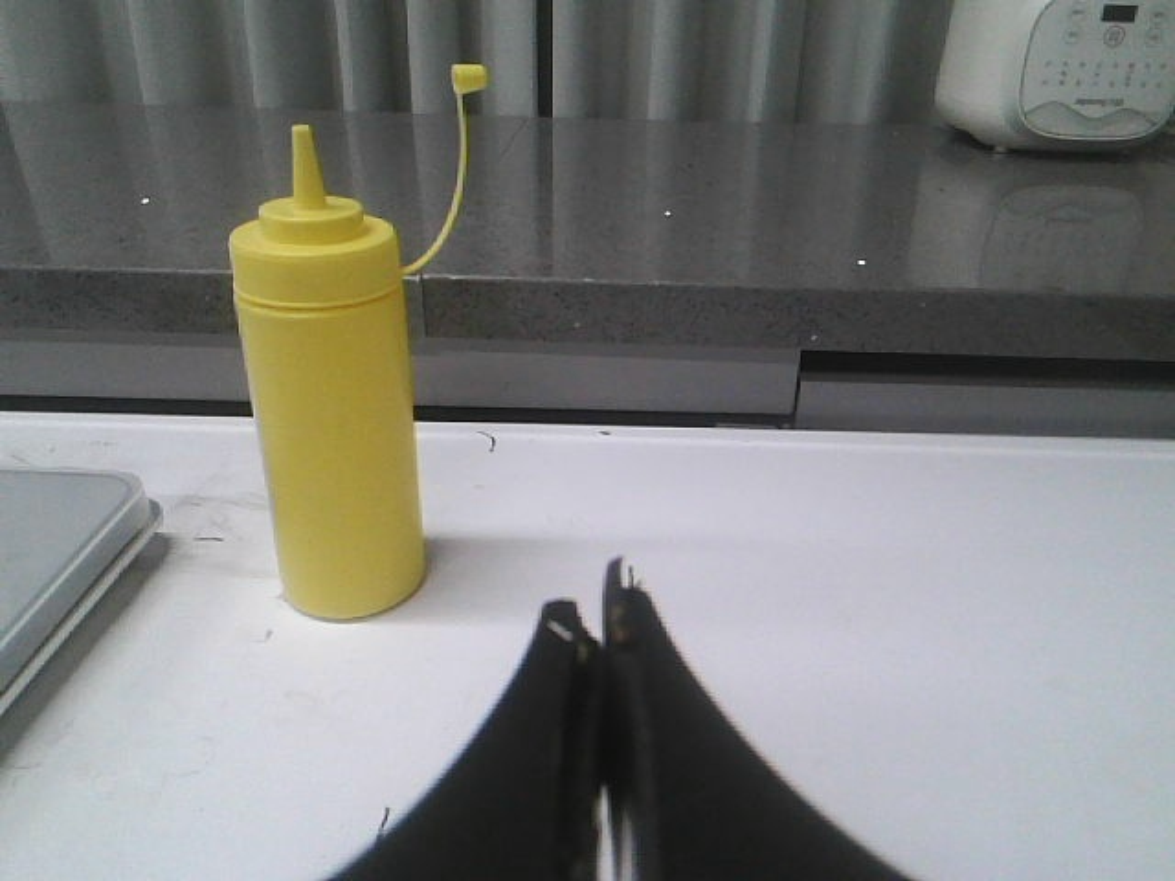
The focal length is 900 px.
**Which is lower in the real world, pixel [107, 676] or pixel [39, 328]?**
Pixel [107, 676].

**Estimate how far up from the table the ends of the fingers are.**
Approximately 17.3 cm.

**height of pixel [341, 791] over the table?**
Approximately 0.0 cm.

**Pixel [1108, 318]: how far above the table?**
Approximately 8.1 cm.

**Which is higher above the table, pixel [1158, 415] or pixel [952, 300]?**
Pixel [952, 300].

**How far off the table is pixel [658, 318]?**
Approximately 7.3 cm.

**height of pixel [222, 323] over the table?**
Approximately 6.4 cm.

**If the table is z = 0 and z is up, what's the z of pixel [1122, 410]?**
Approximately 1.7 cm.

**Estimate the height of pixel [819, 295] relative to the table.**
Approximately 9.0 cm.

